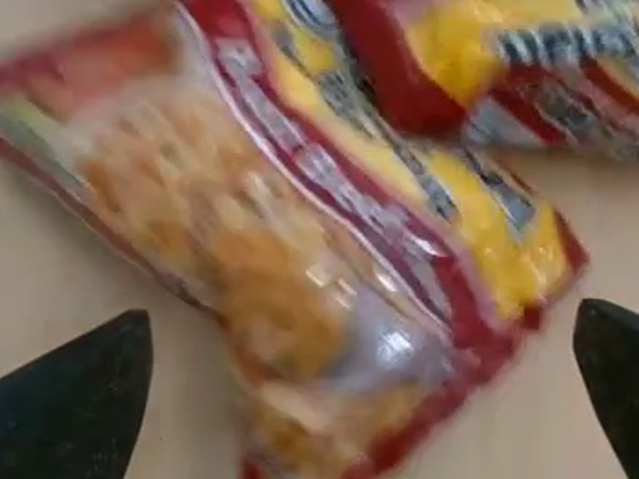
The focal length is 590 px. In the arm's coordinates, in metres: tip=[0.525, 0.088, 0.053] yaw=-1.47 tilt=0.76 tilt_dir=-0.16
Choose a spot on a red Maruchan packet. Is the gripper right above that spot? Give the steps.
Red Maruchan packet: at (517, 37)
Going straight down, the gripper lands at: (338, 353)
Offset right in the image ≈ 0.050 m
Offset up in the image ≈ 0.084 m
Image right, in the arm's axes = (cos(yaw), sin(yaw)) = (cos(-1.47), sin(-1.47)) = (0.101, -0.995)
Image up, in the arm's axes = (-sin(yaw), cos(yaw)) = (0.995, 0.101)
Move = offset right · image right + offset up · image up = 0.050 · (0.101, -0.995) + 0.084 · (0.995, 0.101) = (0.089, -0.041) m
Goal = tip + move = (0.525, 0.088) + (0.089, -0.041) = (0.614, 0.047) m
Length of the move = √(0.089² + (-0.041)²) = 0.098 m
Lined up (within 0.02 m)? 0.098 ≥ 0.02, so no
